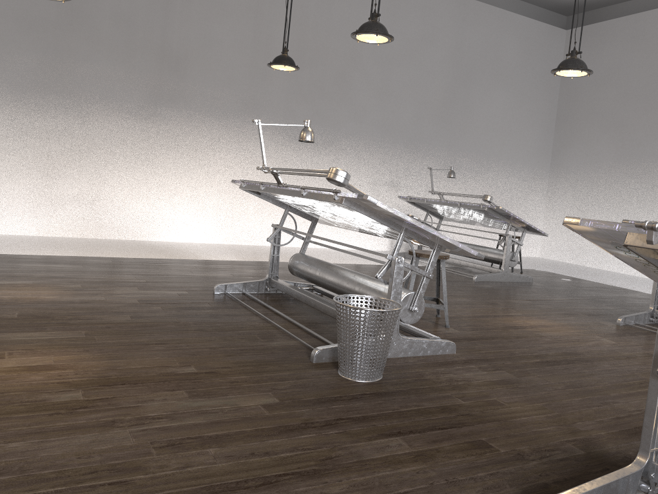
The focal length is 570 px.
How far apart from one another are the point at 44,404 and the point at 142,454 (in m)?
0.56

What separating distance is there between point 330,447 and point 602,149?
951 cm

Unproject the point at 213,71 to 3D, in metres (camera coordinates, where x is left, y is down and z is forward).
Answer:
(1.55, -2.36, 7.57)

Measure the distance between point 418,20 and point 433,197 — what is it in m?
2.90

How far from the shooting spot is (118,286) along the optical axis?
447 centimetres

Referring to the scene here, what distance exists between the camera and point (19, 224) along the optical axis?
6751 millimetres

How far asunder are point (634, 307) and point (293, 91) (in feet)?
17.0

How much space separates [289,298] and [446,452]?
8.72 feet

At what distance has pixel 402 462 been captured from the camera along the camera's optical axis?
2.04 meters

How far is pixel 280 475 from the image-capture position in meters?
1.86

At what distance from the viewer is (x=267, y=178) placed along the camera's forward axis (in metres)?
8.17

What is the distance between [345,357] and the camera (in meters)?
2.84

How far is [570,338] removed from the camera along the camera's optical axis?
4.24 meters

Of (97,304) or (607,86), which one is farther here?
(607,86)

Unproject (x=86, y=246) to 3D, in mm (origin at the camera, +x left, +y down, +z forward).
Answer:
(2714, -5, 6402)

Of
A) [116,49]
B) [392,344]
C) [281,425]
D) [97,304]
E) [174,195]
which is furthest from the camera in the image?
[174,195]

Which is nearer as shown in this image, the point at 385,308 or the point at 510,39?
the point at 385,308

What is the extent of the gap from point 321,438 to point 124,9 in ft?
21.4

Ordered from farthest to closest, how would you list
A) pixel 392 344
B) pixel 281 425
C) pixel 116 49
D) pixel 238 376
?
pixel 116 49 → pixel 392 344 → pixel 238 376 → pixel 281 425

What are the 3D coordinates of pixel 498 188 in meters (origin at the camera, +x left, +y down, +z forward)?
(-3.08, -1.06, 10.34)

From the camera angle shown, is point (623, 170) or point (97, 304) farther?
point (623, 170)

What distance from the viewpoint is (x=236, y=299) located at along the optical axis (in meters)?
4.36

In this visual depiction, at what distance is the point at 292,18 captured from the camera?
800 centimetres
